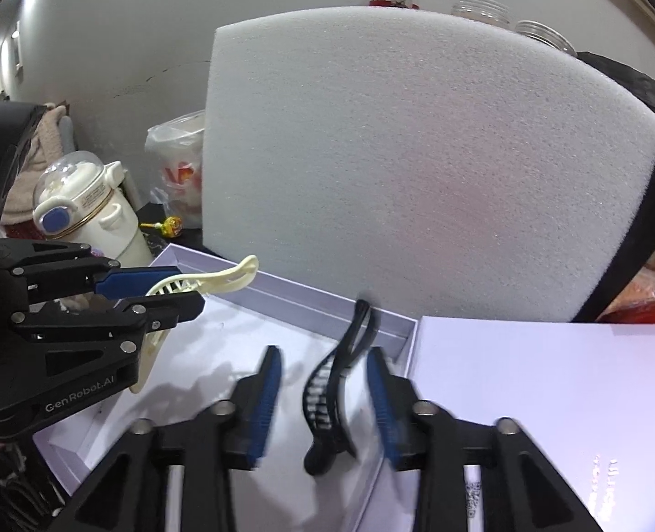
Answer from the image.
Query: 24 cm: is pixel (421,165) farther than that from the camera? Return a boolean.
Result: False
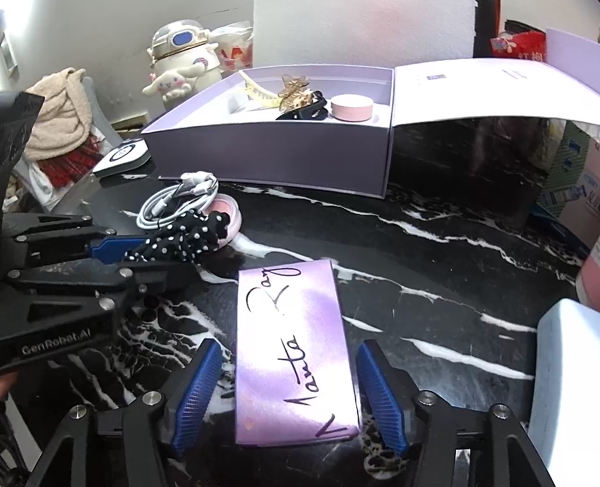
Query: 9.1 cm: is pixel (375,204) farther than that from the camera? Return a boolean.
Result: True
